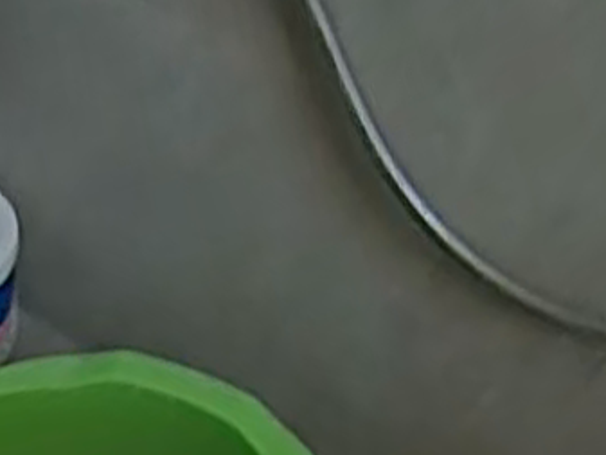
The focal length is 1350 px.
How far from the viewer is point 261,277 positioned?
0.972 m

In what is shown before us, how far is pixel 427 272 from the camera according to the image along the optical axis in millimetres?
845

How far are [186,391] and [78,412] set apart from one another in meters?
0.071

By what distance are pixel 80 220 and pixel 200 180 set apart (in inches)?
5.04

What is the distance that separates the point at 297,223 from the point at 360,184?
0.085 meters

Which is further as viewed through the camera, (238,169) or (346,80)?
(238,169)

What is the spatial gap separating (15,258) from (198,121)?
206 mm

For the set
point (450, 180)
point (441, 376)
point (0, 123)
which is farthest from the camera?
point (0, 123)

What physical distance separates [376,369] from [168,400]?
14.7 cm

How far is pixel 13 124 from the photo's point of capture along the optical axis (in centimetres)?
101.3

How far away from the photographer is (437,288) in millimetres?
846

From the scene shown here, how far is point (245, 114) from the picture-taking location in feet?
2.945

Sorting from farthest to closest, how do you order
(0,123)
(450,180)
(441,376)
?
(0,123) > (441,376) > (450,180)

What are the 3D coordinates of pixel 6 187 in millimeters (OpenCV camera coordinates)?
(-234, -31, 1047)

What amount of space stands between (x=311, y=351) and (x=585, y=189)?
275 mm

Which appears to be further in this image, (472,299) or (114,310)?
(114,310)

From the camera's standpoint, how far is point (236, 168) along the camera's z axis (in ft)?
3.066

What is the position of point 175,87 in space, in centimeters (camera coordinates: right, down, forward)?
(-8.7, -9.5, 91.0)

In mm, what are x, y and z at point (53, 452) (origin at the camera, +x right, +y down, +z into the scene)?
(-159, 144, 849)

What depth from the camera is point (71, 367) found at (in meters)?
0.863

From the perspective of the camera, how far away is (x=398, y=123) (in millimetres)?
794

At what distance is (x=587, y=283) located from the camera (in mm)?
776

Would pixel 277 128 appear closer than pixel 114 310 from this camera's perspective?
Yes
